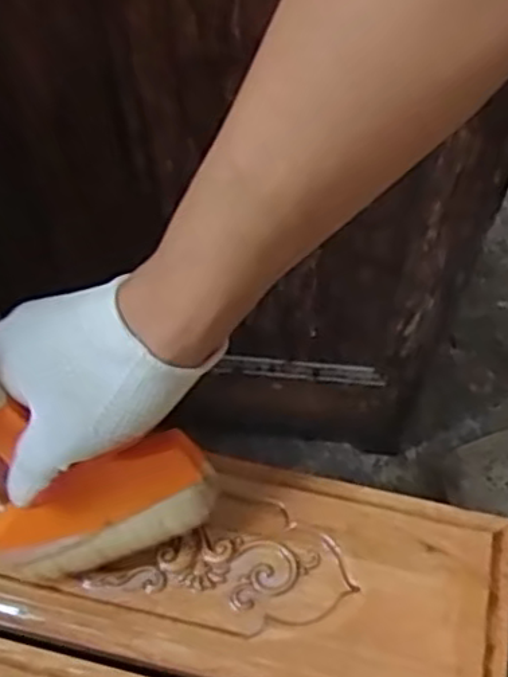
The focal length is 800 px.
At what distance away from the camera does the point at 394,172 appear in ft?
1.090

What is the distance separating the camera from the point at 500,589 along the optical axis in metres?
0.457

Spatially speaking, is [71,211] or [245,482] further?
[71,211]

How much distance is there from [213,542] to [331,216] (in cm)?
22.5

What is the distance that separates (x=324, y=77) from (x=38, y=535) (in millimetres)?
265

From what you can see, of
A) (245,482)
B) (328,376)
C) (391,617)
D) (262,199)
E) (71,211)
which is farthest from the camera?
(328,376)

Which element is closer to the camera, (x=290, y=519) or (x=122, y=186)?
(x=290, y=519)

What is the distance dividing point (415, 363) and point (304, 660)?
1.125ft

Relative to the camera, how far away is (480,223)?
57.0 cm

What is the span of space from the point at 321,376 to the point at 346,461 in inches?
5.74

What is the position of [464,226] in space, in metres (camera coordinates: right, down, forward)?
(0.148, -0.078, 0.574)

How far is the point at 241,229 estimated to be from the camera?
31.2 centimetres

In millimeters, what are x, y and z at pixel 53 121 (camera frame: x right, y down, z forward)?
(-135, -145, 543)

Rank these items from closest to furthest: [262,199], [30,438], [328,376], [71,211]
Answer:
[262,199] < [30,438] < [71,211] < [328,376]

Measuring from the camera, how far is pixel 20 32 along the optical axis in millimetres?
484

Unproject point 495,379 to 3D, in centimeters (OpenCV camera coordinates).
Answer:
(27.4, 4.7, 91.6)

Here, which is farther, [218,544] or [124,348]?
[218,544]

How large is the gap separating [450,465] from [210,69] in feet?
1.577

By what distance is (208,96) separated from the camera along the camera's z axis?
0.507 m

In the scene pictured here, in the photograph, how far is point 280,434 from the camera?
0.864m

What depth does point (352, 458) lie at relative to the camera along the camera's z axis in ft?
2.806

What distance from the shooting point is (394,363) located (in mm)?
719

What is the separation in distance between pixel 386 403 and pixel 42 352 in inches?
19.20
